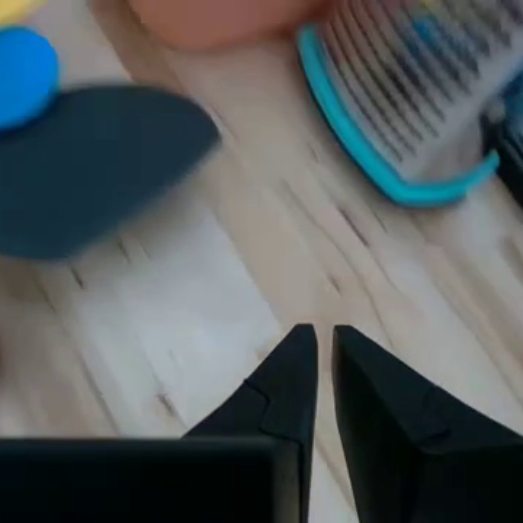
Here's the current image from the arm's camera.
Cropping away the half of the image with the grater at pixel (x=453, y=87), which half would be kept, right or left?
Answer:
Left
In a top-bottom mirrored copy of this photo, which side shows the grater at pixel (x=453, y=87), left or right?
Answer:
Right
